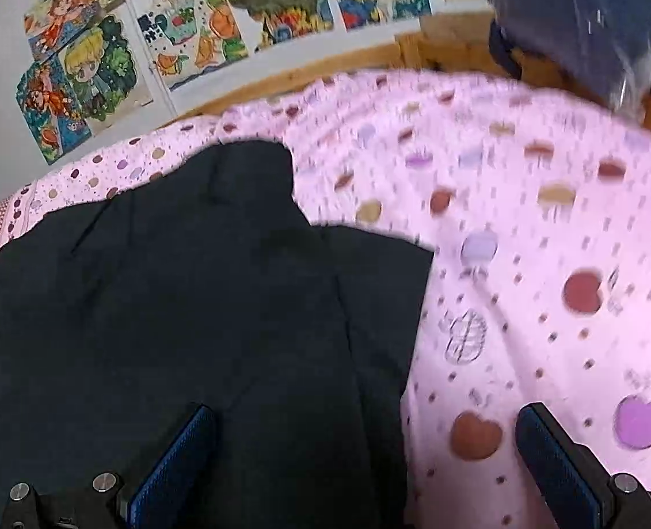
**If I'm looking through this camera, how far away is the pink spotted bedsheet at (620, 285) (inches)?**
3.9 inches.

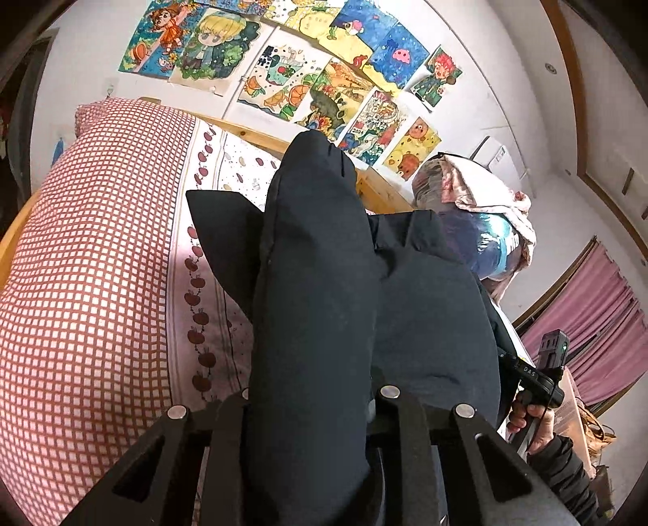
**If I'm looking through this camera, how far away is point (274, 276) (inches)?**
3.7 inches.

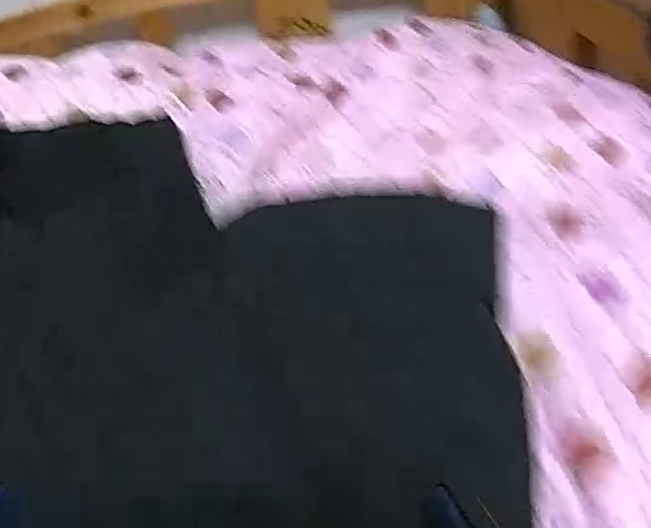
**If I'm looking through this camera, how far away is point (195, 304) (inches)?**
11.7 inches.

